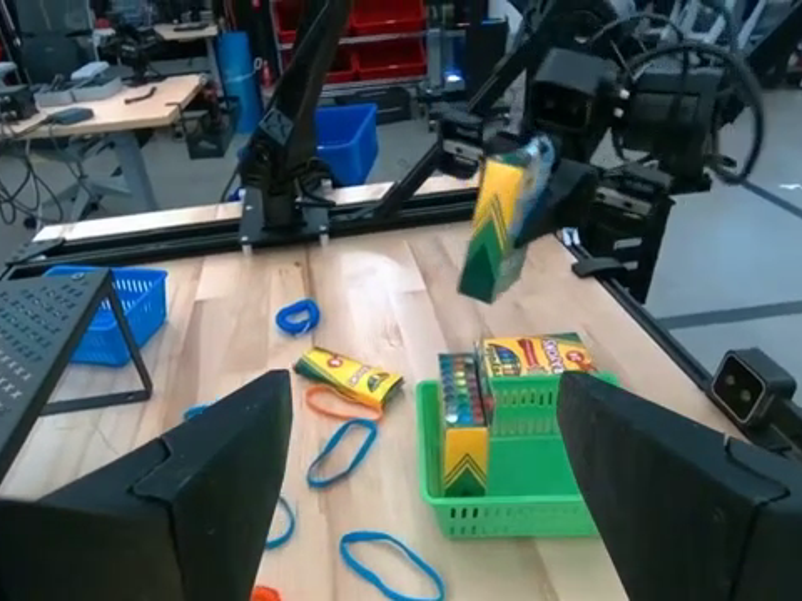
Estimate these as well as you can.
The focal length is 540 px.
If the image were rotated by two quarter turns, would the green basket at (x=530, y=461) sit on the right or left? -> Left.
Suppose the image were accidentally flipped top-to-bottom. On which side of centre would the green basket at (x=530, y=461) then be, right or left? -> Right.
